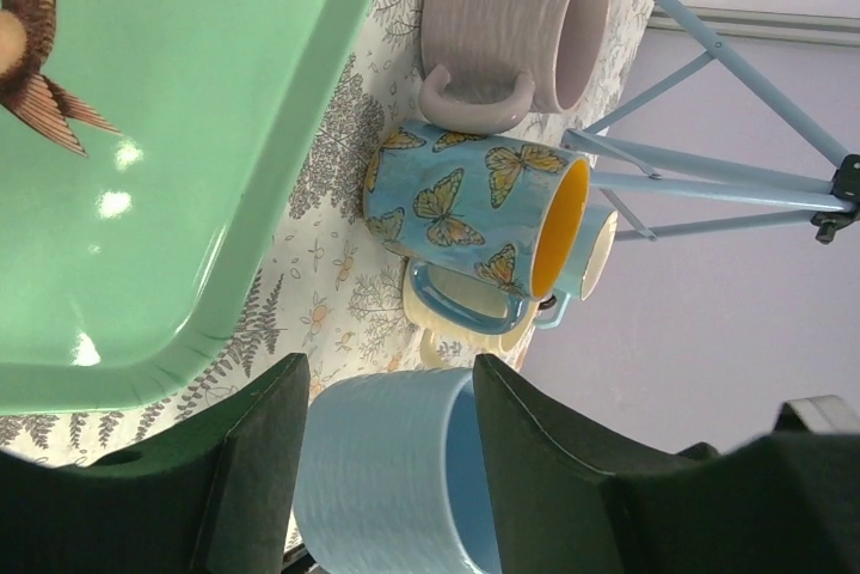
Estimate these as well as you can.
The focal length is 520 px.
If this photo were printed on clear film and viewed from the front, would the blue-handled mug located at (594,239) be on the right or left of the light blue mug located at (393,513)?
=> Right.
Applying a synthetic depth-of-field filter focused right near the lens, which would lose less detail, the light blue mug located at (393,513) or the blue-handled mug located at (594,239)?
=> The light blue mug.
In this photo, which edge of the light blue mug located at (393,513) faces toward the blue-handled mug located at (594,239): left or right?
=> Right.
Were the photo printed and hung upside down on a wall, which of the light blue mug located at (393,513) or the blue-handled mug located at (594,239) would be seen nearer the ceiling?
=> The light blue mug.
